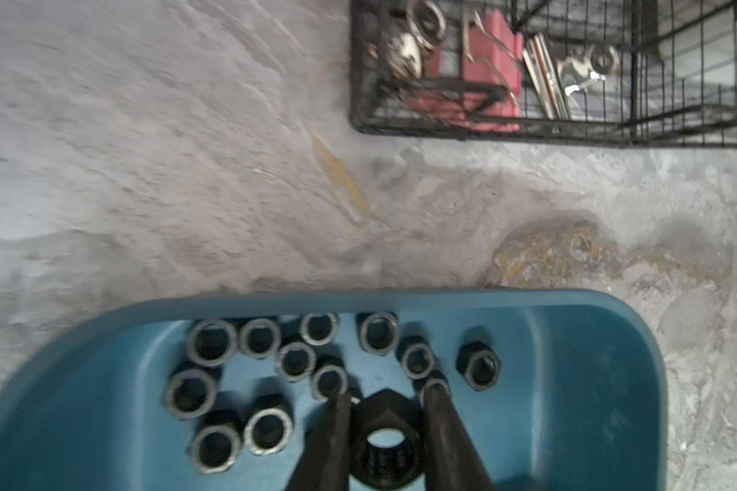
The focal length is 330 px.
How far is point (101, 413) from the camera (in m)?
0.135
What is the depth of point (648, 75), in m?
0.212
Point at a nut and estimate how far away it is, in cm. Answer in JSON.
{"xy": [479, 364], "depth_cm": 18.4}
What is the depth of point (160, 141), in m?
0.151
